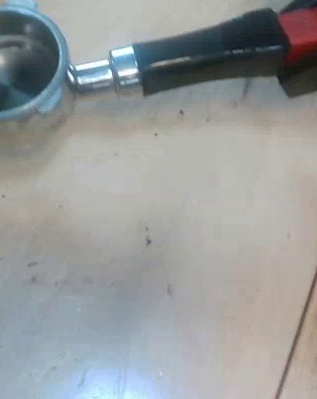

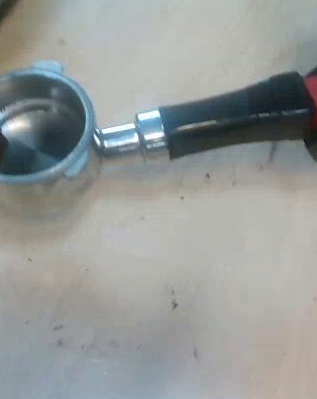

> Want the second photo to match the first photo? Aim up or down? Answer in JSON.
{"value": "down"}
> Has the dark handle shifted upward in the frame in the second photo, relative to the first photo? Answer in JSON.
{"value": "no"}
